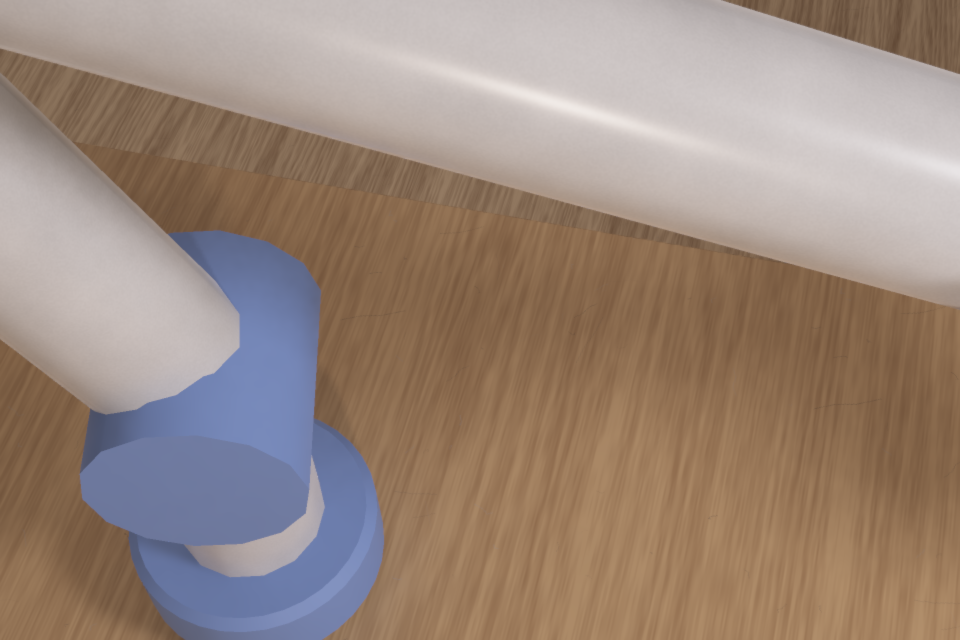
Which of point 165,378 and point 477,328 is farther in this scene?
point 477,328

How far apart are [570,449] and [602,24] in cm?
32.8

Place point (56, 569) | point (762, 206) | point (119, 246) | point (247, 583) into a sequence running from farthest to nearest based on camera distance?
point (56, 569) → point (247, 583) → point (119, 246) → point (762, 206)

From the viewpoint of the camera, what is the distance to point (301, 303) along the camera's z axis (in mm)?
523

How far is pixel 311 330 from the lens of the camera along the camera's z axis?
52.9cm

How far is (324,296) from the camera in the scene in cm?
70.2

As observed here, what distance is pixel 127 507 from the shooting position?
507 millimetres

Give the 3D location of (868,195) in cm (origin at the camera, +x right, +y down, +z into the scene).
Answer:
(9.5, -3.0, 36.0)

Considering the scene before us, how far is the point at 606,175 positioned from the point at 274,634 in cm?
29.4

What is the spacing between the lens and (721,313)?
0.685 metres

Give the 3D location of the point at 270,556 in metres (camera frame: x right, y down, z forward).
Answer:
(-0.081, 0.091, 0.572)

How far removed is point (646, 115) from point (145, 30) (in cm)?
11.6

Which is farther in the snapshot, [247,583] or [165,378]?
[247,583]

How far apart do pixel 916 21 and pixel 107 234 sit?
1744mm

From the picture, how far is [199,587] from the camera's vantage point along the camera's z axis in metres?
0.578

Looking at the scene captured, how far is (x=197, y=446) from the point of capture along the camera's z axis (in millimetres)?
474

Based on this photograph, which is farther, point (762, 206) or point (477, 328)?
point (477, 328)

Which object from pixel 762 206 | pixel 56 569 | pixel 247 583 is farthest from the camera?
pixel 56 569

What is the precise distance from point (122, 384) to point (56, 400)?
223 millimetres

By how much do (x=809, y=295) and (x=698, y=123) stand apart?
14.02 inches

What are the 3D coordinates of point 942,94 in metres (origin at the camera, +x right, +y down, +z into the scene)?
(0.115, -0.056, 0.368)

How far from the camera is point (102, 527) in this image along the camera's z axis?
636 mm

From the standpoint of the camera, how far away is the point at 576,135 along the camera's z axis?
1.138 feet
